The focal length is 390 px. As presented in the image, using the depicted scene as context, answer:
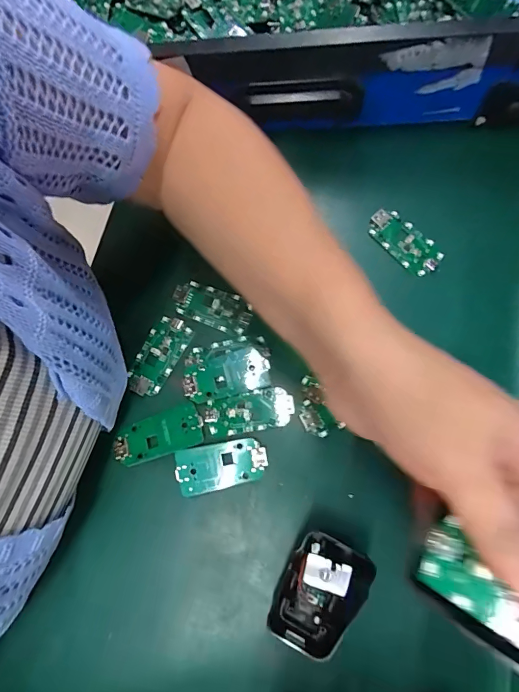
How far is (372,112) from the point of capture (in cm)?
32.4

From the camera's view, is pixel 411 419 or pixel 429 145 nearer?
pixel 411 419

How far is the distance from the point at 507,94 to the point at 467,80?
0.04 m

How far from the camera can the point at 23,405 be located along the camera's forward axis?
0.648 ft

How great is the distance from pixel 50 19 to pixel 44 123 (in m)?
0.04

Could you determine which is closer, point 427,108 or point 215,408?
point 215,408

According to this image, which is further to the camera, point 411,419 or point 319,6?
point 319,6

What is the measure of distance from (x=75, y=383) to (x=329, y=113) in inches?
11.01

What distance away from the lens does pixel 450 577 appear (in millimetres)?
150

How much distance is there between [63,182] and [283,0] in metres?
0.30

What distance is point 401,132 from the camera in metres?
0.34

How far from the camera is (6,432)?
190 millimetres

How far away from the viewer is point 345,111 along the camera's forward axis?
0.31 meters

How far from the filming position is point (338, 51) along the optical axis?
275mm

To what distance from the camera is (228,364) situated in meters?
0.30

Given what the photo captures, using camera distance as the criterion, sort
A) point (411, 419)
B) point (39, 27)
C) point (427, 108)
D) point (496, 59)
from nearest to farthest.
point (411, 419) → point (39, 27) → point (496, 59) → point (427, 108)

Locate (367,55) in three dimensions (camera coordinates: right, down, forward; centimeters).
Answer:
(7.7, -20.7, 27.8)

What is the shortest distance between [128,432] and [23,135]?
19.3cm

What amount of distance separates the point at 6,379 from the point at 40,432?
0.04 meters

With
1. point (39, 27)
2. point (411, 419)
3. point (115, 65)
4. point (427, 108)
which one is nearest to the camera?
point (411, 419)

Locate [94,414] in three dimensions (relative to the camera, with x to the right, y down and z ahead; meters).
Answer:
(-0.095, 0.040, 0.226)

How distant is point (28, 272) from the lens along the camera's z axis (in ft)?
0.60

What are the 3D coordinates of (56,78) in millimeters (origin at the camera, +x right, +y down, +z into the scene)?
(-87, -114, 167)
